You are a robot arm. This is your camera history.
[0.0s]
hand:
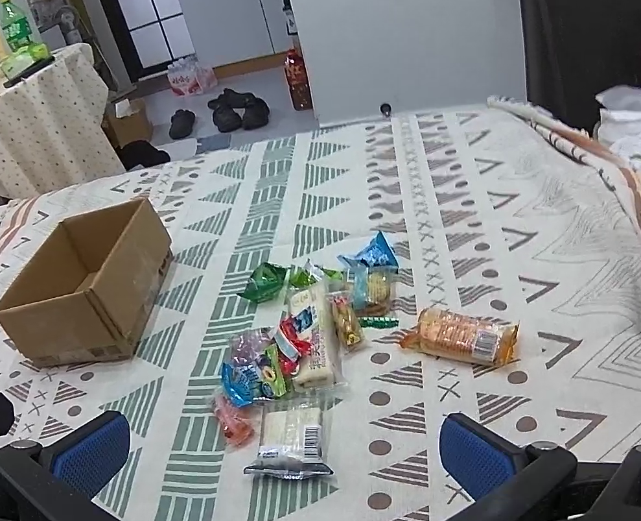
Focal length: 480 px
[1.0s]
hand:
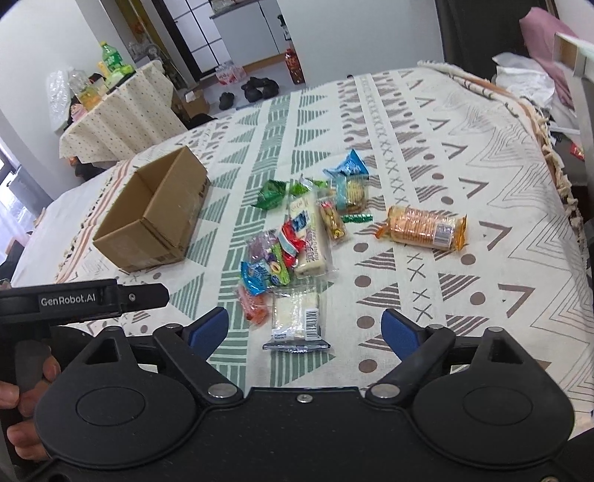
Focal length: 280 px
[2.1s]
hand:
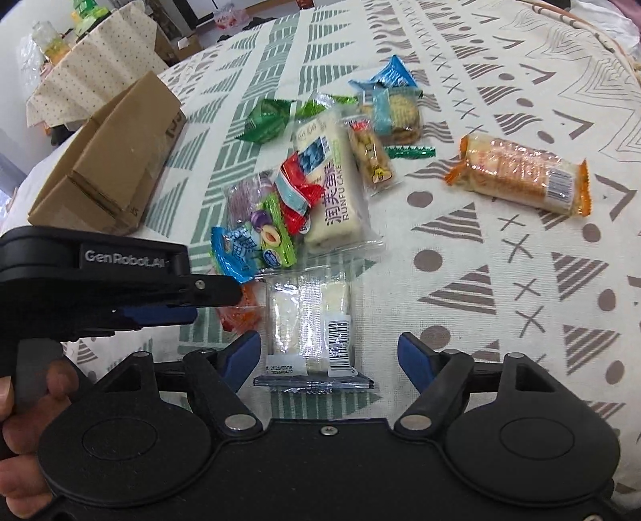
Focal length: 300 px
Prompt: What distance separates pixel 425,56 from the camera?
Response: Approximately 268 mm

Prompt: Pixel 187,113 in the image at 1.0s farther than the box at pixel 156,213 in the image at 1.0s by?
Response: Approximately 1567 mm

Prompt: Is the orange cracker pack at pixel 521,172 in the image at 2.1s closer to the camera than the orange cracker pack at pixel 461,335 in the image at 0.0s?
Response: Yes

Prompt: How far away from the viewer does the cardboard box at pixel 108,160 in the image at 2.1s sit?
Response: Approximately 215 mm

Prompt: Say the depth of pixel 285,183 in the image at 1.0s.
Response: Approximately 409 mm

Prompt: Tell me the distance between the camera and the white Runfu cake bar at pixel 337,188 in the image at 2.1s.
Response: Approximately 178 mm

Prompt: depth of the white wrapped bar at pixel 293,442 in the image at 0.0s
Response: Approximately 361 mm

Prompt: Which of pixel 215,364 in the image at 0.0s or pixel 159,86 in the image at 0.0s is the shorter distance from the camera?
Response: Pixel 215,364 in the image at 0.0s

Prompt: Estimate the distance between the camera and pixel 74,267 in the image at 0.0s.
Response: Approximately 624 mm

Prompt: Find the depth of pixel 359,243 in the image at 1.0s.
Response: Approximately 326 mm

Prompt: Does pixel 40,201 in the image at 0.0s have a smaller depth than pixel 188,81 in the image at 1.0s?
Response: Yes

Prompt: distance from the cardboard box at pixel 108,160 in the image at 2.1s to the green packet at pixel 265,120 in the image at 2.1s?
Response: Approximately 158 mm

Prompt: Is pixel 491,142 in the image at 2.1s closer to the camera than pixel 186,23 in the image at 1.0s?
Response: Yes

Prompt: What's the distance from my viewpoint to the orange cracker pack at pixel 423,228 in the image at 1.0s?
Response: Approximately 283 mm

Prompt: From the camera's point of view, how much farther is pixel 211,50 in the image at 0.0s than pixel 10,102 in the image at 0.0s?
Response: Approximately 1846 mm

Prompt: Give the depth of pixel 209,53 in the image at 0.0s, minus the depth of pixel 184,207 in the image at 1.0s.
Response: 2381 mm

